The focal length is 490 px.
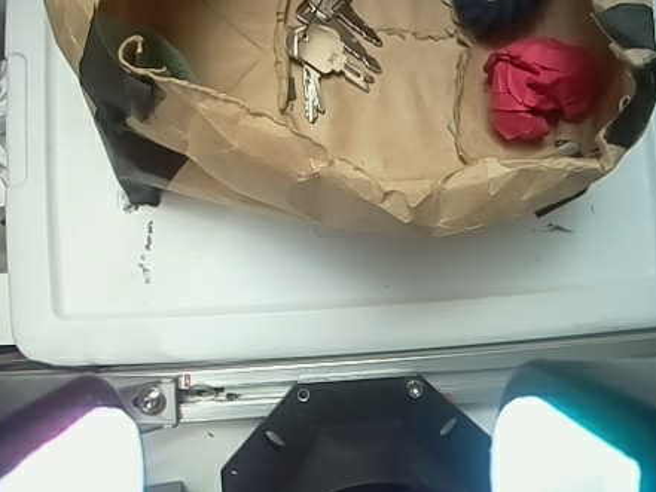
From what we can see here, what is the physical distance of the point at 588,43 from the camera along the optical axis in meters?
0.254

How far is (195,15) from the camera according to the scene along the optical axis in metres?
0.282

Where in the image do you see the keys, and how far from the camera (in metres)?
[328,34], 0.285 metres

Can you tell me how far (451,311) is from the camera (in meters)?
0.282

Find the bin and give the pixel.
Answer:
[292, 168]

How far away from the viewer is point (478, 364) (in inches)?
11.13

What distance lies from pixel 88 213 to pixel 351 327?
0.166 meters

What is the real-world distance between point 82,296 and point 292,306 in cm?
12.2

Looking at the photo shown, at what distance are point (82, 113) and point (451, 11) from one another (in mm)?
228

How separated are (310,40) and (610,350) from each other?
9.88 inches

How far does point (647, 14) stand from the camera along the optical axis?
0.179 metres

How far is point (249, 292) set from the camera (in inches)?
10.95

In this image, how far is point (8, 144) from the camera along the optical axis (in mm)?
276

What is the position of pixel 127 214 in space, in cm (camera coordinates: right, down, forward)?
(-11.6, -1.8, 27.7)

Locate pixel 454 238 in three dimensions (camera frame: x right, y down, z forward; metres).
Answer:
(0.072, -0.004, 0.283)

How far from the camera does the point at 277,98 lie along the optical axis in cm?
28.2
